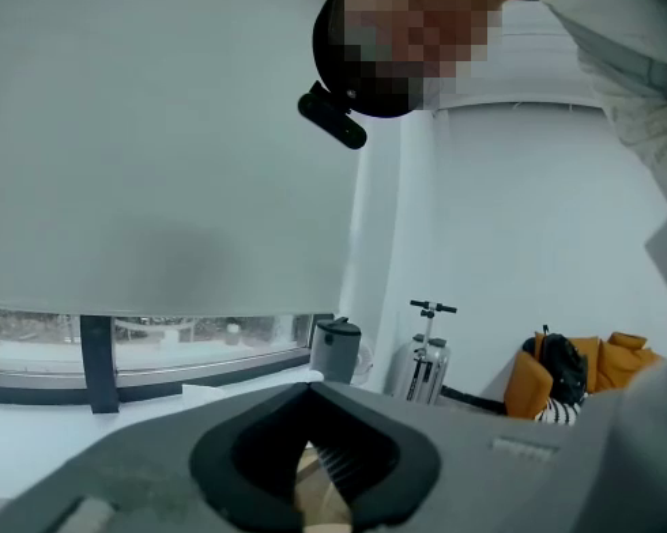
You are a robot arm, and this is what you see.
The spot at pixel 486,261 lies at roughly 148.8 centimeters from the camera.
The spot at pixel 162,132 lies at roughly 31.9 centimeters from the camera.
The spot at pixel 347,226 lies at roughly 95.2 centimeters from the camera.
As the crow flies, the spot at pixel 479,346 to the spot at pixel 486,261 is 65.9 centimeters.
